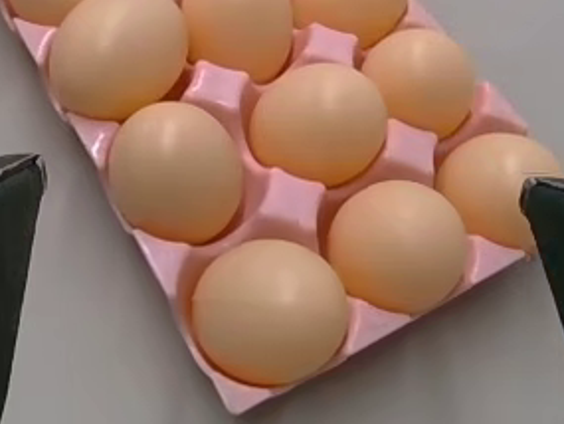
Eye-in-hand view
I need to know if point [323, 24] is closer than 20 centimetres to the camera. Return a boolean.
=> false
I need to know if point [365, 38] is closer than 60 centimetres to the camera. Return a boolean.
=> true
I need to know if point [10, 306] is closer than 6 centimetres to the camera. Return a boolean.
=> false
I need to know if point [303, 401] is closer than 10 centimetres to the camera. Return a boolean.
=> false
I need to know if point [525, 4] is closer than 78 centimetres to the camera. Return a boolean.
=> true
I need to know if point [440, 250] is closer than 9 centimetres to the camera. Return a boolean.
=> false
